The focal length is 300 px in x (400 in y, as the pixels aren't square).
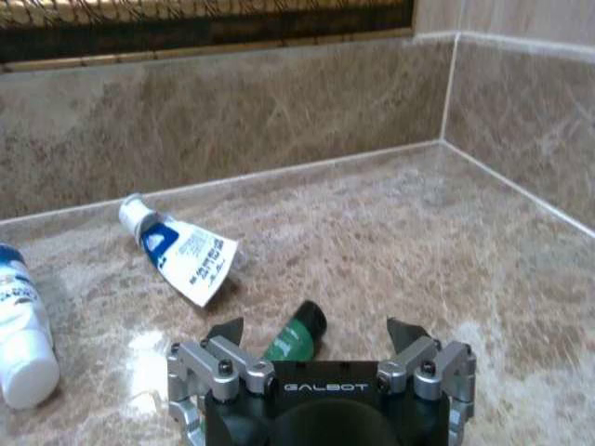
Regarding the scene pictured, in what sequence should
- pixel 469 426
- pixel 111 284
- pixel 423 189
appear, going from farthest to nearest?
pixel 423 189 → pixel 111 284 → pixel 469 426

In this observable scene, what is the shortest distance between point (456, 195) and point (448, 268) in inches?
4.92

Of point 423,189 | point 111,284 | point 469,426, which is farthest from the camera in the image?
point 423,189

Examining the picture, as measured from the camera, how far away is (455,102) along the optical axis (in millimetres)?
466

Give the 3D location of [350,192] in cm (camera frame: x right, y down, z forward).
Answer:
(6.7, -3.5, 39.0)

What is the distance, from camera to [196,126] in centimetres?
38.9

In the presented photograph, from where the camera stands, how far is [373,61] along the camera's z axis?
16.75 inches

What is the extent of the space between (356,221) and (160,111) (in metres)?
0.26

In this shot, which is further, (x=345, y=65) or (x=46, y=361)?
(x=345, y=65)

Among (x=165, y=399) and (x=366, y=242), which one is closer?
(x=165, y=399)

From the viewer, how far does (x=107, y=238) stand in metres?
0.33

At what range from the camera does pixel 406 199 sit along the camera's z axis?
37.5 cm

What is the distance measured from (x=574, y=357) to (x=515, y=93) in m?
0.26

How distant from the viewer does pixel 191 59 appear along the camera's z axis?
1.184 ft

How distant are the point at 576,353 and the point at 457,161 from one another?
0.27m

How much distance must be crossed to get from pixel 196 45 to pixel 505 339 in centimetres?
37.9

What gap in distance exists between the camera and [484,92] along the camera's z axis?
16.23 inches

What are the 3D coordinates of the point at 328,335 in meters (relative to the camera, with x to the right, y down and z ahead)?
(0.023, 0.061, 0.232)

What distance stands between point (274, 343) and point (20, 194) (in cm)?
36.4

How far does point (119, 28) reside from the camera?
325 mm

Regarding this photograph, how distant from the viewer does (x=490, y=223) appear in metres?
0.33

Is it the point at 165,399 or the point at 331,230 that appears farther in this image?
the point at 331,230

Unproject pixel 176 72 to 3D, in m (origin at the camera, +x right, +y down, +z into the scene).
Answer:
(-0.147, -0.141, 0.361)
